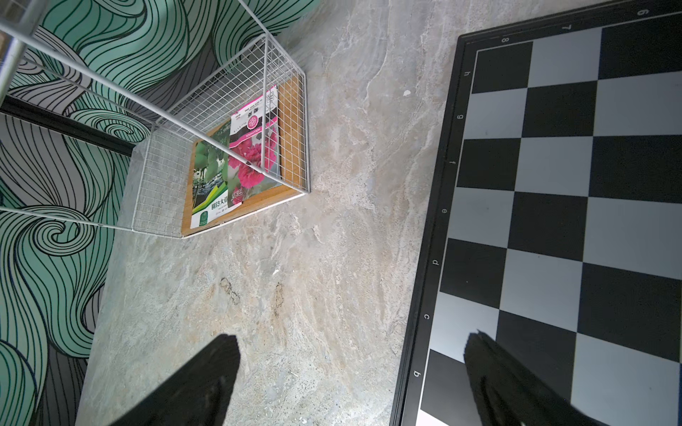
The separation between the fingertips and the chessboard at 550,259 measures 151 mm.
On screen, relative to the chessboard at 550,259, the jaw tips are lower.
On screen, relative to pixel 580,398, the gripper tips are higher.
